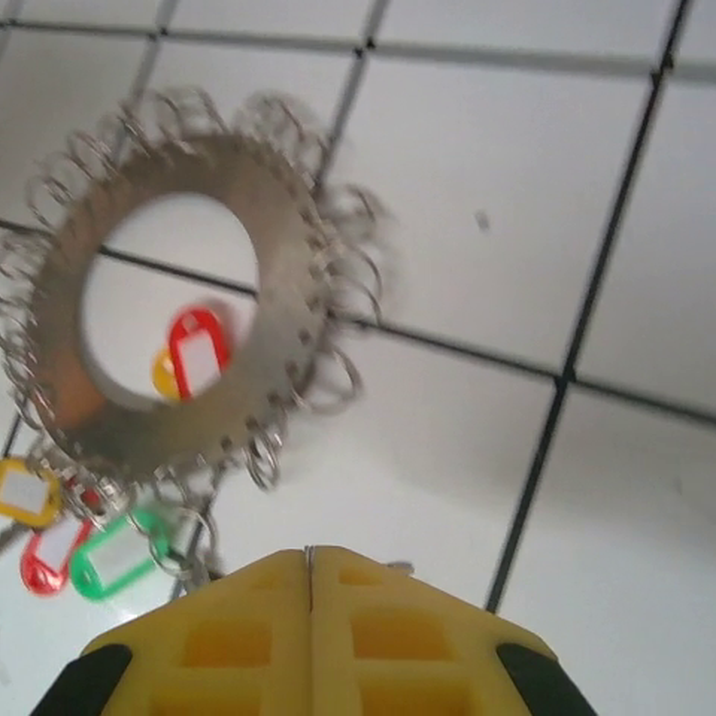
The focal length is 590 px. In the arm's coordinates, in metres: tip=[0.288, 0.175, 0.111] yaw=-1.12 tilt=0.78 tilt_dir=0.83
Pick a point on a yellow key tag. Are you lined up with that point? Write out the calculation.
Yellow key tag: at (24, 495)
Spot straight below the gripper: (421, 548)
Offset right in the picture ≈ -0.159 m
Offset up in the picture ≈ 0.021 m
Picture right, in the arm's axes = (cos(yaw), sin(yaw)) = (cos(-1.12), sin(-1.12)) = (0.436, -0.900)
Picture up, in the arm's axes = (-sin(yaw), cos(yaw)) = (0.900, 0.436)
Move = offset right × picture right + offset up × picture up = -0.159 × (0.436, -0.900) + 0.021 × (0.900, 0.436) = (-0.050, 0.152) m
New position = tip + move = (0.288, 0.175) + (-0.050, 0.152) = (0.238, 0.327) m
Length of the move = √((-0.050)² + 0.152²) = 0.160 m
Lined up (within 0.02 m)? 0.160 ≥ 0.02, so no
